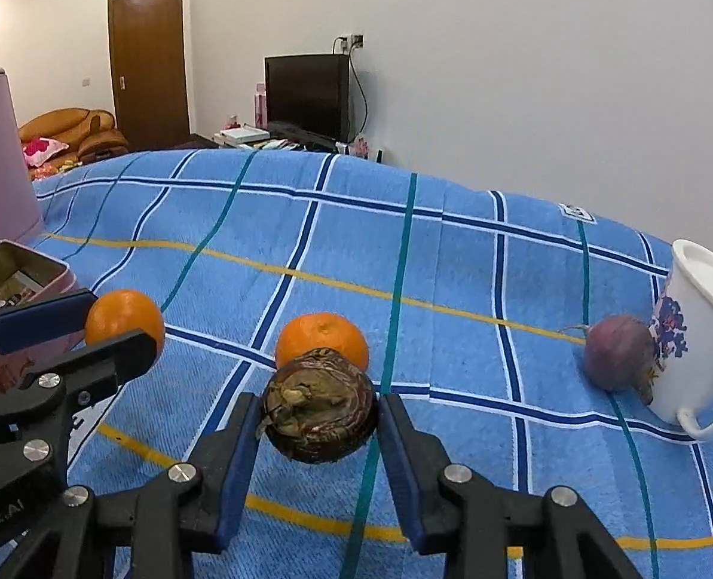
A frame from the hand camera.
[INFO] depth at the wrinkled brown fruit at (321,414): 10.8 centimetres
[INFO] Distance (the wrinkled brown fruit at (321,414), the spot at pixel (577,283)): 23.6 centimetres
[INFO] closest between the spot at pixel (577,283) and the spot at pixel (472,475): The spot at pixel (472,475)
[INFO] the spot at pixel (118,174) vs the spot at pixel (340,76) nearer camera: The spot at pixel (118,174)
